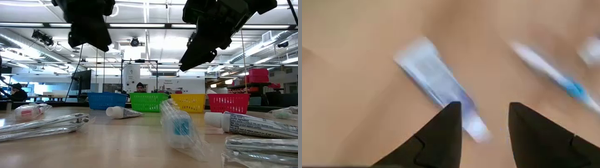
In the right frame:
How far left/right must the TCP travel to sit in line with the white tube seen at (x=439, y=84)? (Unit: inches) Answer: Roughly 1.2 inches left.
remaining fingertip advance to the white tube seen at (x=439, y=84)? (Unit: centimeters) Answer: Approx. 12.1 centimeters.
